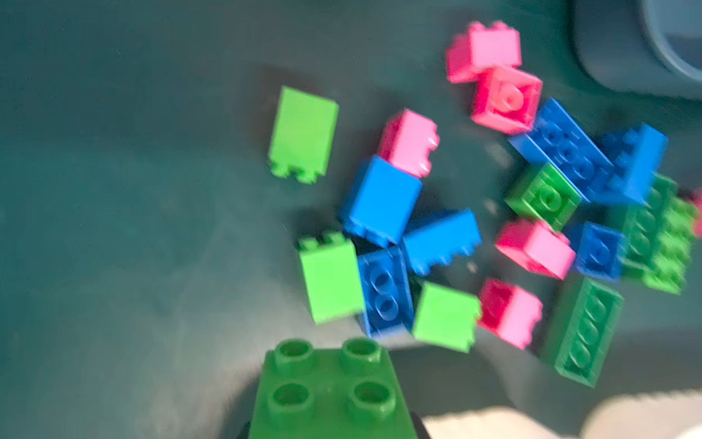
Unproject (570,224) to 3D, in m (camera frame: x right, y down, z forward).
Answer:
(0.163, 0.003, 0.294)

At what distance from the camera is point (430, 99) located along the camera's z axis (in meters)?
0.257

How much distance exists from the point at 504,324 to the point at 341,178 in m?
0.135

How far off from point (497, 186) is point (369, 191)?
0.357ft

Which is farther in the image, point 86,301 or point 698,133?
point 698,133

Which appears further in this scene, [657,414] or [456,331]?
[657,414]

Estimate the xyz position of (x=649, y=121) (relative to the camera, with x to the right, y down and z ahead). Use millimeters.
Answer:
(229, -72, 305)

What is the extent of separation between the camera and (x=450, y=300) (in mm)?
238

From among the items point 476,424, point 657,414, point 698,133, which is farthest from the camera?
point 698,133

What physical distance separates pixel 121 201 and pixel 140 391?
0.351 ft

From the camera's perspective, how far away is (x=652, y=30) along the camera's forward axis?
0.713ft

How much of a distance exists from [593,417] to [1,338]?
402mm

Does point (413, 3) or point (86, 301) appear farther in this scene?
point (413, 3)

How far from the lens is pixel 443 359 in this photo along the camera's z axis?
0.276 meters

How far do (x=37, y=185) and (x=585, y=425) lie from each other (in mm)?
407

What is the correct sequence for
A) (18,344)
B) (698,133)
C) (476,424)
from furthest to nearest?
(698,133) → (476,424) → (18,344)

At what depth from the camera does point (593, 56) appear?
26.3 centimetres

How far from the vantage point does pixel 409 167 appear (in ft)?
0.740

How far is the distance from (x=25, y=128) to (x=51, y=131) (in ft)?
0.042

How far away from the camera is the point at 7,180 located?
197 millimetres

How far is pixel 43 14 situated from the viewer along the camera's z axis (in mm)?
194

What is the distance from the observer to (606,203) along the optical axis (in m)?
0.291

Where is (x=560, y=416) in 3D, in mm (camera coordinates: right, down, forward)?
(159, 139, 306)
